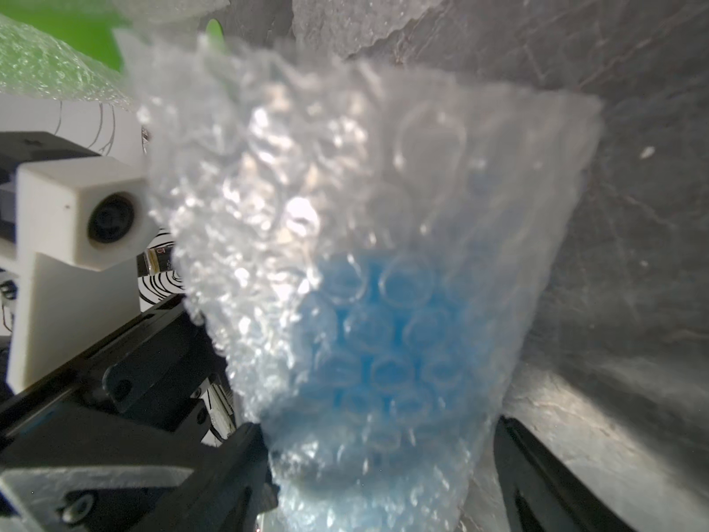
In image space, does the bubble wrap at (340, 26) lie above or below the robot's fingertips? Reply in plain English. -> The bubble wrap at (340, 26) appears above the robot's fingertips in the photo.
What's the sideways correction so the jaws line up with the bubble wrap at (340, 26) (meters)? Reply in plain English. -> The arm's lateral step to align the jaws with the bubble wrap at (340, 26) is 0.023 meters left.
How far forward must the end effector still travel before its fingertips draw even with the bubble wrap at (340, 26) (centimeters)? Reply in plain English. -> Moving straight along its axis, the tool tip reaches the level of the bubble wrap at (340, 26) after 12.7 centimeters.
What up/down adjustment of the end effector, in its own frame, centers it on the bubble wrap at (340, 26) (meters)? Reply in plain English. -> The up/down offset of the bubble wrap at (340, 26) from the tool axis, in gripper coordinates, is 0.122 meters up.
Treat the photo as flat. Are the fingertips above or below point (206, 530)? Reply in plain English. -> In the photo, the fingertips are above point (206, 530).
